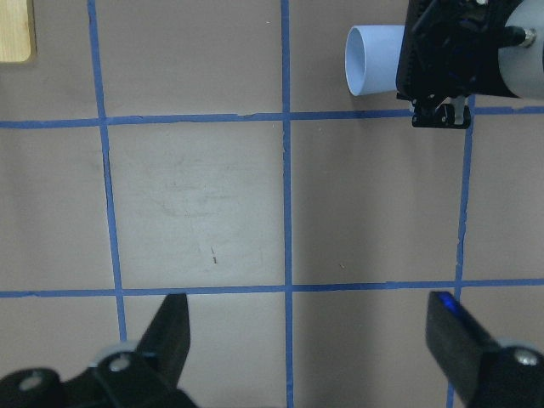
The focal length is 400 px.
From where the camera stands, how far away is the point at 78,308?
0.571 meters

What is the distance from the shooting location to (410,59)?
0.293 m

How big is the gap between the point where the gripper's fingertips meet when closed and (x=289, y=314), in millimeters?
433

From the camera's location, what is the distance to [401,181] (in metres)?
0.536

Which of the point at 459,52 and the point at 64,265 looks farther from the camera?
the point at 64,265

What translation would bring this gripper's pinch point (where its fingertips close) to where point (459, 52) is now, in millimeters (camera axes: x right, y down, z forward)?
(109, -139, 105)

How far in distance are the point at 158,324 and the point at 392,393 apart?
57.9 cm

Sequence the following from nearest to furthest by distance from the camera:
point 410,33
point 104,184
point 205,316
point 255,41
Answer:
1. point 410,33
2. point 255,41
3. point 104,184
4. point 205,316

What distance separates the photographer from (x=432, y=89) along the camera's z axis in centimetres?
31.9

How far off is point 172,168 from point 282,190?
0.492 ft

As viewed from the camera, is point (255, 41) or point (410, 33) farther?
point (255, 41)

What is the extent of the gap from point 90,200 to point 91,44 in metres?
0.202

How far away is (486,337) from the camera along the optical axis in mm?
111

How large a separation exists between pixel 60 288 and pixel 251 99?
379mm

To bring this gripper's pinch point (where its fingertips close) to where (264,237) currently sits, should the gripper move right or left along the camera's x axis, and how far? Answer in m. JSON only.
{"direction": "left", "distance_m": 0.031}

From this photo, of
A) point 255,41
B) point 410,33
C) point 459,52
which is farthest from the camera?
point 255,41

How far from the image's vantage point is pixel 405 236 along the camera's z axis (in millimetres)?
551

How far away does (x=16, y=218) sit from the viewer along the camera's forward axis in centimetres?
54.6

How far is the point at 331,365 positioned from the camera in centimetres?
58.9

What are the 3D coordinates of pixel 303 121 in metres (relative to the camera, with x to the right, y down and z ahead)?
(0.033, -0.107, 0.521)

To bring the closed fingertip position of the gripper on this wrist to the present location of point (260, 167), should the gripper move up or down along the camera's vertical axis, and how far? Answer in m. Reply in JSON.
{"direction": "up", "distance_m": 0.086}

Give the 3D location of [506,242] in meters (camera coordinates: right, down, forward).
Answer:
(0.317, 0.056, 0.553)

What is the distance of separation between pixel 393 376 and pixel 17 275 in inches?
22.25

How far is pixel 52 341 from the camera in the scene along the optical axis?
0.581 m

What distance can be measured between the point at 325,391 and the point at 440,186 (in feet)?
1.132

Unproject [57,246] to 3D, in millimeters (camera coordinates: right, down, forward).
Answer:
(-309, 62, 554)

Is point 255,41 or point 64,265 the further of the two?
point 64,265
